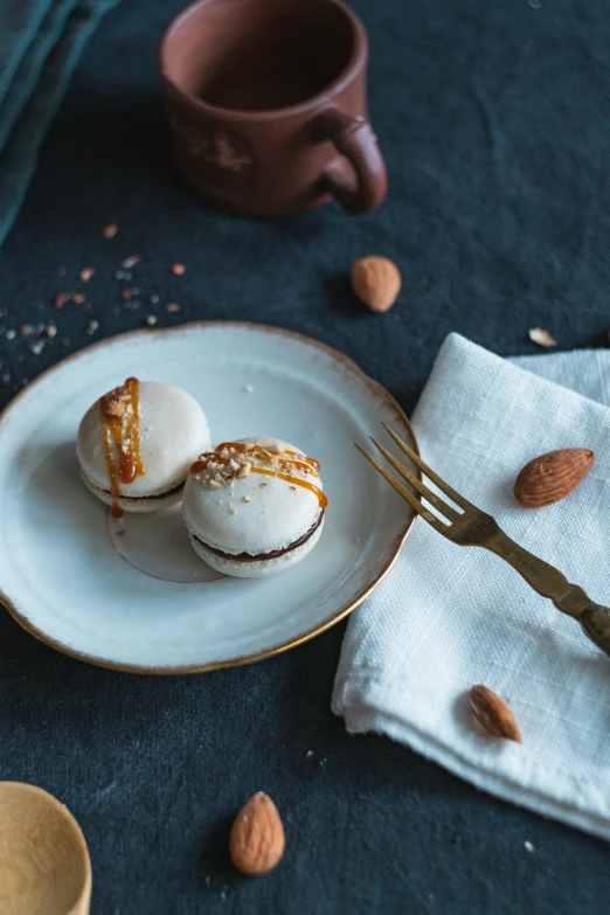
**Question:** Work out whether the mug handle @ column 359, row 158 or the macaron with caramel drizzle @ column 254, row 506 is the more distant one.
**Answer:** the mug handle

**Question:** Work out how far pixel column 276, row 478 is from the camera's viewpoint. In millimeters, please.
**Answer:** 412mm

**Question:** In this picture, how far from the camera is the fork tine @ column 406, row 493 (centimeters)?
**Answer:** 42.1cm

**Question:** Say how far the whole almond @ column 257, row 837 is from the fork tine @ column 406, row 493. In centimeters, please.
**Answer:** 11.1cm

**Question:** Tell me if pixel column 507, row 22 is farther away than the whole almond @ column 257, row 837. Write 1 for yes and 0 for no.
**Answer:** 1

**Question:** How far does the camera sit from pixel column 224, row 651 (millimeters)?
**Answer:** 400mm

